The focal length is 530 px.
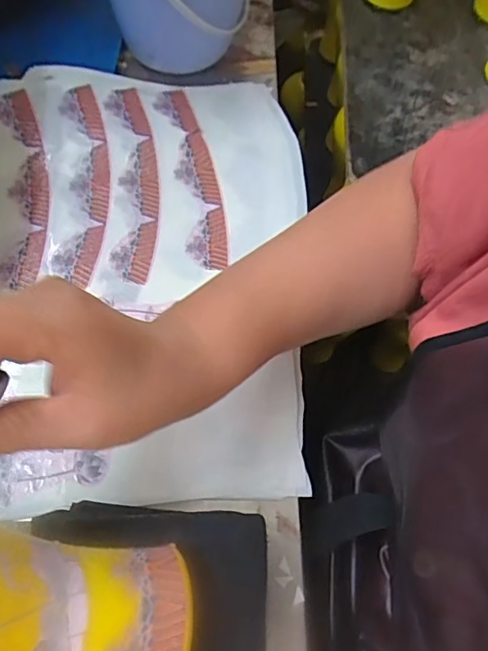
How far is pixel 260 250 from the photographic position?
32.8 cm

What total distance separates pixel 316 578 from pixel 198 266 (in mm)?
264

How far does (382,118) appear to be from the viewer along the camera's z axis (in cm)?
66.9

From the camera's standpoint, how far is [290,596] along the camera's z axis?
1.091 feet

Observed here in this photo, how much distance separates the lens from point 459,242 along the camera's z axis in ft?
0.99

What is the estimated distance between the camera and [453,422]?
0.25m

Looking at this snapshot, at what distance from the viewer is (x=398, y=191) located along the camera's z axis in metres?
0.33

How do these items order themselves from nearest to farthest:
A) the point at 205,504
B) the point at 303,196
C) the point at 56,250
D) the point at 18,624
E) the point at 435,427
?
1. the point at 18,624
2. the point at 435,427
3. the point at 205,504
4. the point at 56,250
5. the point at 303,196

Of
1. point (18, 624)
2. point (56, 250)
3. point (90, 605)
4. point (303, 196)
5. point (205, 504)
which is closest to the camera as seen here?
point (18, 624)

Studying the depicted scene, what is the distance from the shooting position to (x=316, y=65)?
1.12 m

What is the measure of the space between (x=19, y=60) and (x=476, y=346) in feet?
1.71

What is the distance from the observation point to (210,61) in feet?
1.83

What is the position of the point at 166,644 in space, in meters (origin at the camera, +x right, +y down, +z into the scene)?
(-0.035, 0.144, 0.216)

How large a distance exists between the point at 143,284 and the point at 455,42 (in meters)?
0.57

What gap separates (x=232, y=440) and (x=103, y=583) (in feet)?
0.56

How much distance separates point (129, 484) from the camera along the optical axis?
34.8 cm

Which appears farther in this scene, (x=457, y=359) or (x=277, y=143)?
(x=277, y=143)

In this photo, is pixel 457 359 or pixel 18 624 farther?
pixel 457 359

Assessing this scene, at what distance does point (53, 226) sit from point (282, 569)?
1.097 ft

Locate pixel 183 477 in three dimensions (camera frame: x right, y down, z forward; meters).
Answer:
(-0.044, 0.110, 0.360)

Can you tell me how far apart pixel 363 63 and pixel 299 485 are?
56.0cm

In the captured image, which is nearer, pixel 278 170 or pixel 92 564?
pixel 92 564

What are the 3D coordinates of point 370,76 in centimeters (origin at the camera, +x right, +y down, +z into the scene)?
(14.8, -28.9, 70.6)
